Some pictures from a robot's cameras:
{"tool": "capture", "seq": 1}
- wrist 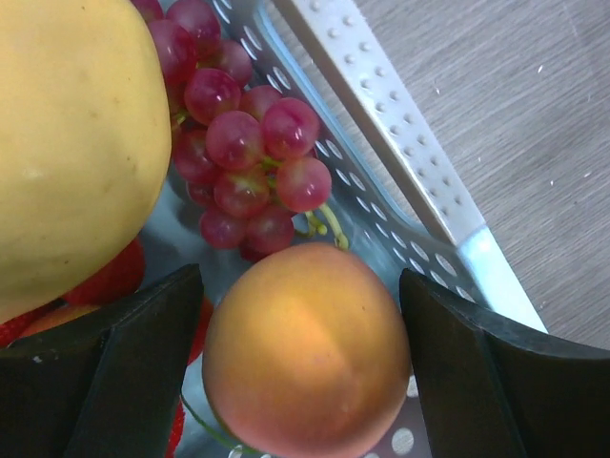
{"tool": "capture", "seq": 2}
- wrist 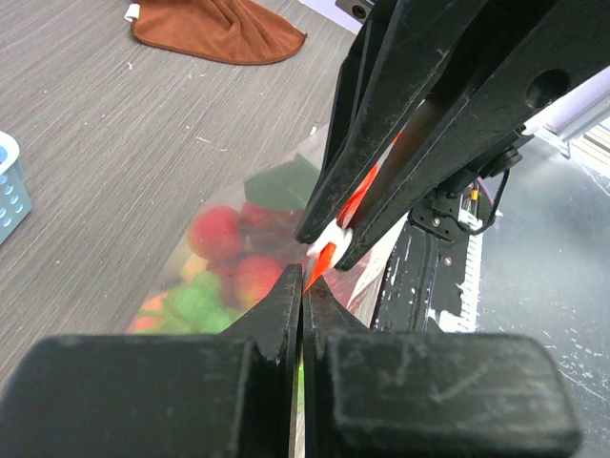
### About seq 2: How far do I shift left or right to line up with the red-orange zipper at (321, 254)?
Right 0.7 centimetres

